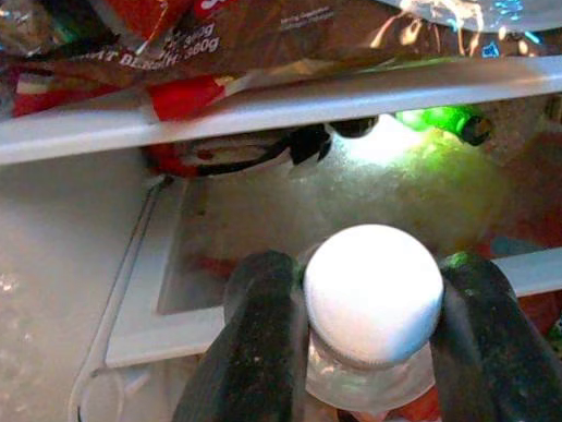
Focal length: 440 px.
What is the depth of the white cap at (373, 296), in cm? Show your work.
True span ≈ 2.9 cm
Edges: (373, 225), (373, 366)
Span in the image = 366 - 225 = 141 px
Distance = focal length · true span / span in the image = 440 · 2.9 / 141 = 9.0 cm
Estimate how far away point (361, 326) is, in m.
0.087
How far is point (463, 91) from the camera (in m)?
0.201
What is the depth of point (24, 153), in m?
0.193
